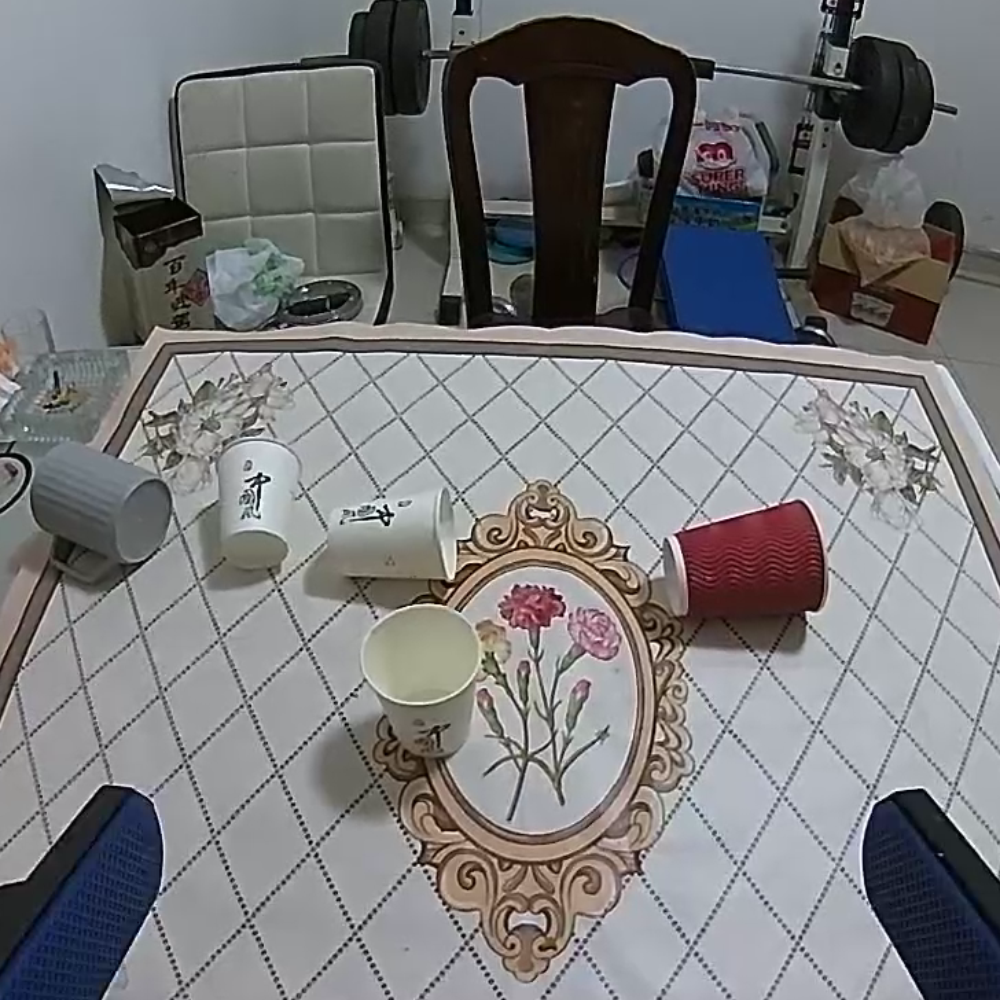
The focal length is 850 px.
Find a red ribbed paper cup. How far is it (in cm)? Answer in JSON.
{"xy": [757, 565], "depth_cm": 59.3}
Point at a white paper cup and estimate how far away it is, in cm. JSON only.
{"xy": [421, 651], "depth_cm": 53.1}
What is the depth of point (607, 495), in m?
0.729
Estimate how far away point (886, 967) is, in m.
0.453
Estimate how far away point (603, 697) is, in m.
0.595
